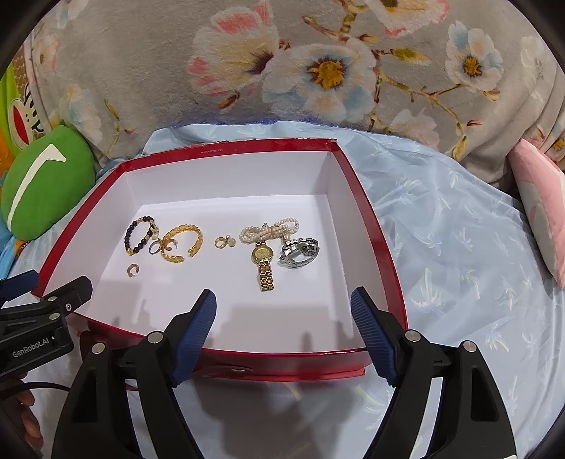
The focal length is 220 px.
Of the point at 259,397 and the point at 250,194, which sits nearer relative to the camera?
the point at 259,397

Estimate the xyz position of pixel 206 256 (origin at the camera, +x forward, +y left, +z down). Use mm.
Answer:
(244, 91, 22)

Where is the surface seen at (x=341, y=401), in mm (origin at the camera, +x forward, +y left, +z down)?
(137, -47, 133)

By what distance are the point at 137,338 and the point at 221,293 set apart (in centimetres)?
12.0

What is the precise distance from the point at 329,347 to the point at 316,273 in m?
0.079

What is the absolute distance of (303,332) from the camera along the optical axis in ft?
0.604

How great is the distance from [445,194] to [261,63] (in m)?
0.403

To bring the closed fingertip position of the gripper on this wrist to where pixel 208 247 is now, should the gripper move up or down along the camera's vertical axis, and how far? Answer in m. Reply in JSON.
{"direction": "up", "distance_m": 0.025}

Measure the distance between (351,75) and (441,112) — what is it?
8.30 inches

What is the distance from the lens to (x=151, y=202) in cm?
31.4

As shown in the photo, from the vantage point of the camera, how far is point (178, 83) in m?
0.315

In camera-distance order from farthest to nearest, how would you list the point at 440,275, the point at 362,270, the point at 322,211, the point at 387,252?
the point at 322,211 > the point at 440,275 > the point at 362,270 > the point at 387,252

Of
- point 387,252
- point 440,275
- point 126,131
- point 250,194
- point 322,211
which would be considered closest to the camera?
point 387,252

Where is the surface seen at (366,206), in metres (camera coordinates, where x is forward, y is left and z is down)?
(0.163, -0.065, -0.025)

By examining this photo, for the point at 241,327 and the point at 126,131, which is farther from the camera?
the point at 126,131

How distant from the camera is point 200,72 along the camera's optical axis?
0.302m

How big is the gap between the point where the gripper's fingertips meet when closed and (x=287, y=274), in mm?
97

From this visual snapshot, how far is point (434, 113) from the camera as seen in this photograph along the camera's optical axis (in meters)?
0.319

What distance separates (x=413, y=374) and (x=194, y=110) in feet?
1.659

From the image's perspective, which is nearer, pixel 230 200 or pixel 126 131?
pixel 230 200

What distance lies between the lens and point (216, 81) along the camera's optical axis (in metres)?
0.322

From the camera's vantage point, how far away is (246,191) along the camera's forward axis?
0.307 meters

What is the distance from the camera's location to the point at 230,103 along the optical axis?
36.8 centimetres

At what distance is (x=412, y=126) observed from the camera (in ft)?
1.198

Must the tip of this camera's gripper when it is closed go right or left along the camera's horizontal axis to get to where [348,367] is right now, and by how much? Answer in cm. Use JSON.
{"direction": "right", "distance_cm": 4.4}

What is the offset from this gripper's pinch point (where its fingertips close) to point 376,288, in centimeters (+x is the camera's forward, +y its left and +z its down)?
(1.1, -6.3, -0.1)

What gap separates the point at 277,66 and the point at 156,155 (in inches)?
10.08
